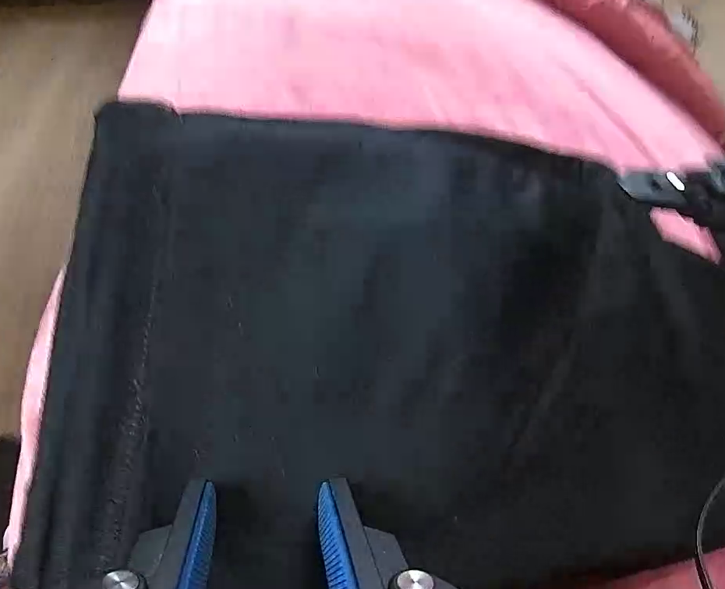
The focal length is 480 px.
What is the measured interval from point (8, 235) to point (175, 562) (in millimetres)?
727

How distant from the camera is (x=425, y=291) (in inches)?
6.82

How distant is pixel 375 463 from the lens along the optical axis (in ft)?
0.439

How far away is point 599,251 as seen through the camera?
24.2 centimetres

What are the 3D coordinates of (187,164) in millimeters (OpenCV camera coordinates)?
(-61, -49, 160)

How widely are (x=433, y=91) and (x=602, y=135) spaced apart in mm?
238

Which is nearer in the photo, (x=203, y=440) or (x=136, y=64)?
(x=203, y=440)

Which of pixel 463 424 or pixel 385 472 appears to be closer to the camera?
pixel 385 472

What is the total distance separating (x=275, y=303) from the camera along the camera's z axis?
144 millimetres

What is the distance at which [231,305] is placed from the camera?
5.44 inches

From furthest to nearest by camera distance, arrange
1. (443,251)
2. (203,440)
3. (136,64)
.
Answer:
(136,64)
(443,251)
(203,440)

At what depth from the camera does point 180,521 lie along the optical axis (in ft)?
0.272

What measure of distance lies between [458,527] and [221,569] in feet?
0.248

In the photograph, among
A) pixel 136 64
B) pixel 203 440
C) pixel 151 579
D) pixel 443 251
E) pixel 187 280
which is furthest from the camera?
pixel 136 64

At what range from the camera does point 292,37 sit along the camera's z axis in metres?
0.294

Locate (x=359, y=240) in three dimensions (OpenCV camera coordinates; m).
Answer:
(-0.001, -0.019, 0.170)

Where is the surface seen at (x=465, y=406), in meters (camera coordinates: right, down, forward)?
(0.036, 0.037, 0.158)

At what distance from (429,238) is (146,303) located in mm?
109

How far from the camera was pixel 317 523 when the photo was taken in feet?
0.382

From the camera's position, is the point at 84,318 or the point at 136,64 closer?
the point at 84,318

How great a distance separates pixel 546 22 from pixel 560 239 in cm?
75.1

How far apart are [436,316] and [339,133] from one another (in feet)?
0.293

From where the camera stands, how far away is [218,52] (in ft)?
0.850
